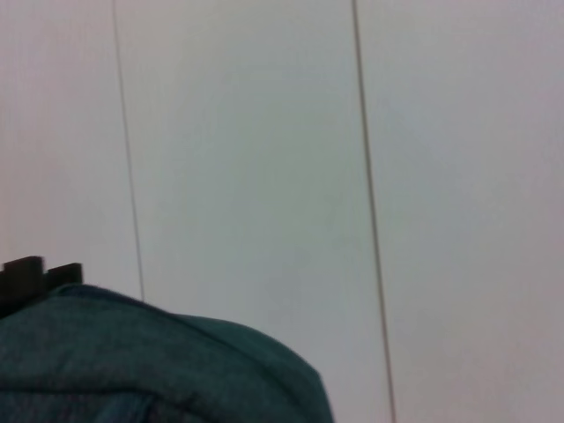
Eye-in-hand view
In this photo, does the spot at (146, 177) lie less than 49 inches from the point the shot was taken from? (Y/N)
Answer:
Y
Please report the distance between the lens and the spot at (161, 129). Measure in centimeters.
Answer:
68 centimeters
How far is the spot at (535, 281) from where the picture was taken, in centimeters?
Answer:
42 centimeters
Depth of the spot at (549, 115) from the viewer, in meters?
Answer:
0.42 meters
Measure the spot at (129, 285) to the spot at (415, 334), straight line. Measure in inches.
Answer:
17 inches
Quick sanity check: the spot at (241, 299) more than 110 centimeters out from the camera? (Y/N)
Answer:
N
